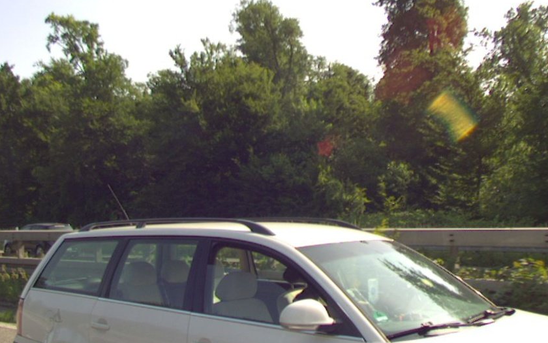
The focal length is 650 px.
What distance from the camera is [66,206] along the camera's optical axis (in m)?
56.3

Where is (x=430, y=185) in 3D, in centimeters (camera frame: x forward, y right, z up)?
(4365, 1032, -90)

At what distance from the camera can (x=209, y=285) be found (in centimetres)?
515

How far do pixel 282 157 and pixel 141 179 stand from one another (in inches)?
488

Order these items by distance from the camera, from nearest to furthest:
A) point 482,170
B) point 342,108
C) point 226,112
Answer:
1. point 482,170
2. point 226,112
3. point 342,108

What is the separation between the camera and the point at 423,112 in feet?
139

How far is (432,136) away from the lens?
46.7 meters

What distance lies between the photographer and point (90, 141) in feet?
182

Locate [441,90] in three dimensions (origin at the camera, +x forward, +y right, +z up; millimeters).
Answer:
(41941, 10449, 4908)

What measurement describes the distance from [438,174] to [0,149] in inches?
1557

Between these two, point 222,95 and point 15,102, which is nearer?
point 222,95

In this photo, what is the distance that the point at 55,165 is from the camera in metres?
59.5

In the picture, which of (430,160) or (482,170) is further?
(430,160)

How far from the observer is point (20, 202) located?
6548 centimetres

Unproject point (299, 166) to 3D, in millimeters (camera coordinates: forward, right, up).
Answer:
(44413, 1659, 282)

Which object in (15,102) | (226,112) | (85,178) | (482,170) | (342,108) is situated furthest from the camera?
(15,102)

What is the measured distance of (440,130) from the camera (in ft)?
136

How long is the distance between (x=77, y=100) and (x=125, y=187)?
861 centimetres

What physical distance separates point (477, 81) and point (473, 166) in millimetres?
5178

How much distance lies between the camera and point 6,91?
64.2 meters

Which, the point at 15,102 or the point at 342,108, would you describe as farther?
the point at 15,102

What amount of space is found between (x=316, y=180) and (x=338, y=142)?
7947mm

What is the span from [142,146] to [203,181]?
34.9 feet
